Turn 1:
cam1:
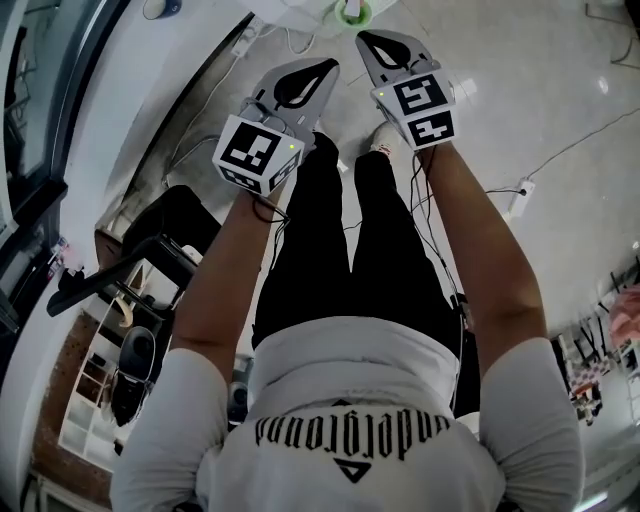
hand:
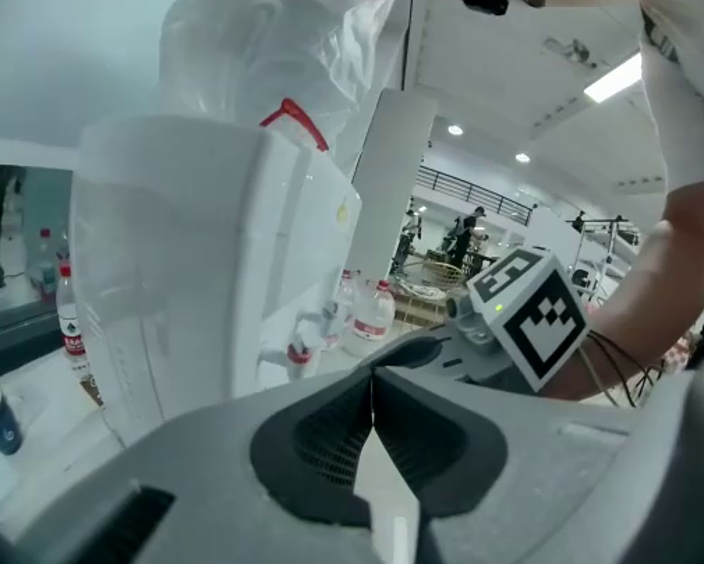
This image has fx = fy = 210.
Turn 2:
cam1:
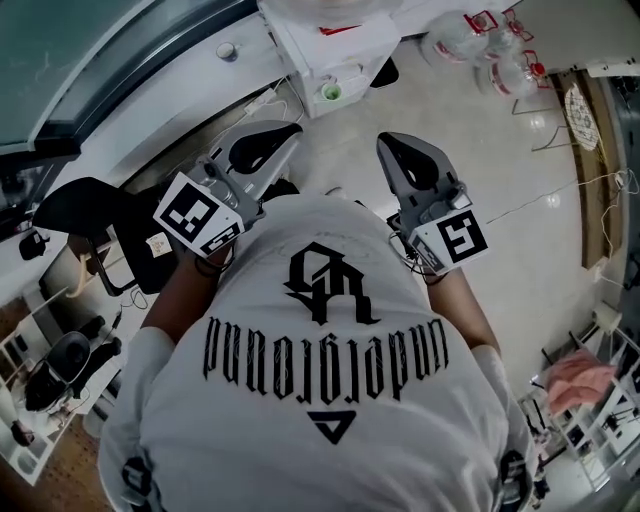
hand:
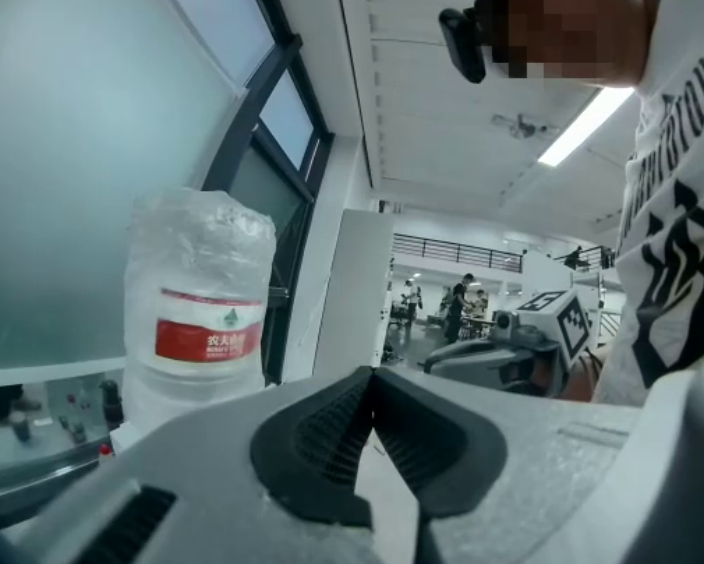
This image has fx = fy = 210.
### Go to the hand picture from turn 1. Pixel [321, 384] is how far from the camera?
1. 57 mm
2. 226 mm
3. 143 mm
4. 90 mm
4

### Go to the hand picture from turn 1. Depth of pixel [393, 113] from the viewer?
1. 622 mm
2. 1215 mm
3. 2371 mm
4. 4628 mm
2

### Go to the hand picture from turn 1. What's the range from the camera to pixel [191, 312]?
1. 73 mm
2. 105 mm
2

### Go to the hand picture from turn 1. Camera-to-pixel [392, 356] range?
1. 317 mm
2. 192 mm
2

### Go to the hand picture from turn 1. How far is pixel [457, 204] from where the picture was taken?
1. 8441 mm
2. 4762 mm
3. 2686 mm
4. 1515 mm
2

